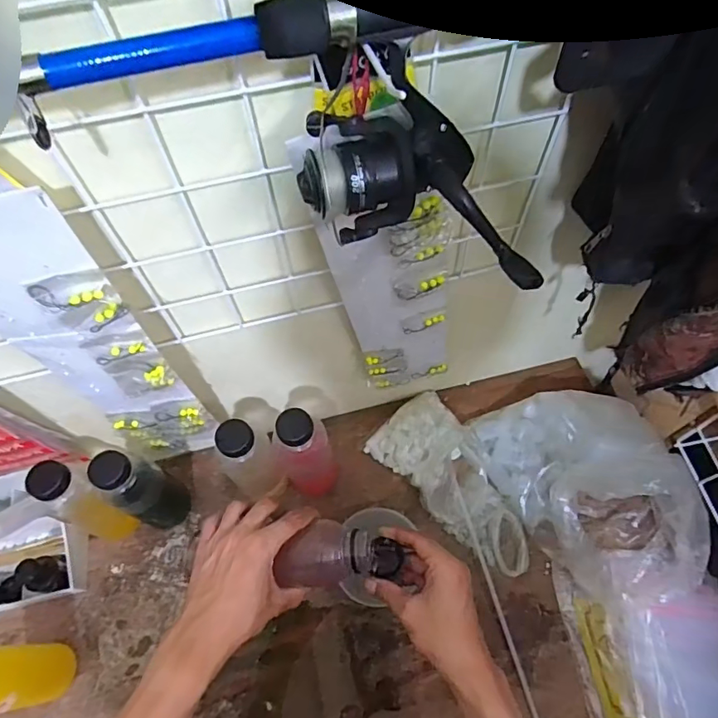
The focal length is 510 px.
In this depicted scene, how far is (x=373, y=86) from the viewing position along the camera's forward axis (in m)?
0.295

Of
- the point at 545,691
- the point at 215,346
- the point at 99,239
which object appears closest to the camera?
the point at 99,239

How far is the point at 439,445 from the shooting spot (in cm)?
69.7

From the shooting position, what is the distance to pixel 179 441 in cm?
63.6

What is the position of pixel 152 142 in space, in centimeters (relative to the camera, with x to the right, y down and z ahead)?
(-12.6, -13.3, 31.0)

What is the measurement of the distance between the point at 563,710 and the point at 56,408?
26.31 inches

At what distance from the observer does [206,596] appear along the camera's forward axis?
43.6cm

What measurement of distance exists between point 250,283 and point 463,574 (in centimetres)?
33.0

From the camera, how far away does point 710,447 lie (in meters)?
0.636

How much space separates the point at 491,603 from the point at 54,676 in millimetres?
532

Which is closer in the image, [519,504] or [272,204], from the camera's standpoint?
[272,204]

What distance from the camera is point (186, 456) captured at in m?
0.738

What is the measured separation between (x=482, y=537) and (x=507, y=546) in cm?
3.6

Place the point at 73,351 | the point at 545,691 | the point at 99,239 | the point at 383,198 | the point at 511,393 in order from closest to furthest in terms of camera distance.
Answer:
1. the point at 383,198
2. the point at 99,239
3. the point at 73,351
4. the point at 545,691
5. the point at 511,393

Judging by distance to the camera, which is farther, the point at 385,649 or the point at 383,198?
the point at 385,649

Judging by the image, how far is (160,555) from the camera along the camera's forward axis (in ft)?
2.210

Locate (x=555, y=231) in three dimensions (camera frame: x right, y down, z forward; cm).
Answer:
(19.2, -12.4, 49.5)

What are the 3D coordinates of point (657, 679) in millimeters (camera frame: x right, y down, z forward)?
(341, 367, 580)

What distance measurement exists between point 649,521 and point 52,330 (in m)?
0.691

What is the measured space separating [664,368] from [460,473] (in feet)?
1.016

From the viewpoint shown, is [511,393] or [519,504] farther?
[511,393]

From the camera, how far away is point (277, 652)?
0.617m

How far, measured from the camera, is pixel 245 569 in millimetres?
453
